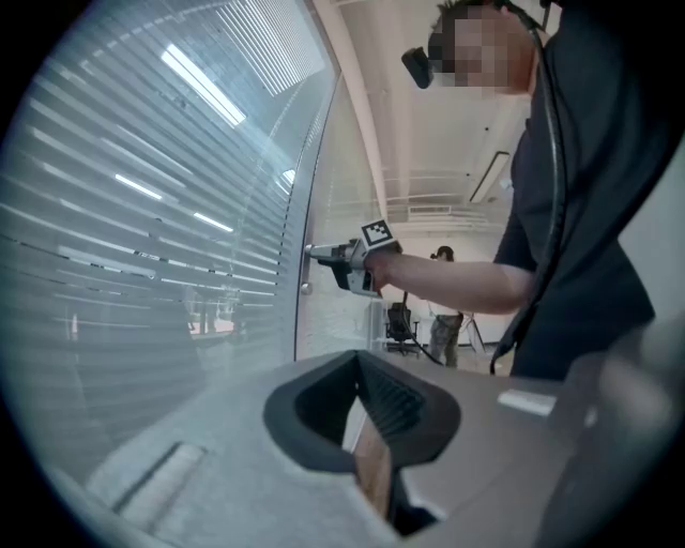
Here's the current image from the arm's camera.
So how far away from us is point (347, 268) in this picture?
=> Roughly 35.6 centimeters.
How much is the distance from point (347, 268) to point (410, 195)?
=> Roughly 354.2 centimeters.
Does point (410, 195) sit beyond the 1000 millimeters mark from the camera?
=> Yes.
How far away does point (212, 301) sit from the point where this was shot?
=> Roughly 19.4 centimeters.
